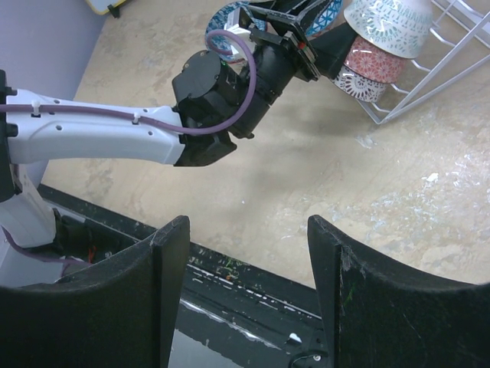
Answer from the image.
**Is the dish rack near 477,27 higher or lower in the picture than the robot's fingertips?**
higher

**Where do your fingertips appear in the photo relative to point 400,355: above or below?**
above

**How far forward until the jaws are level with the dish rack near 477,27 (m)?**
0.276 m

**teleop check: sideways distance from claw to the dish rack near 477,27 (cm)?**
right by 26.3 cm

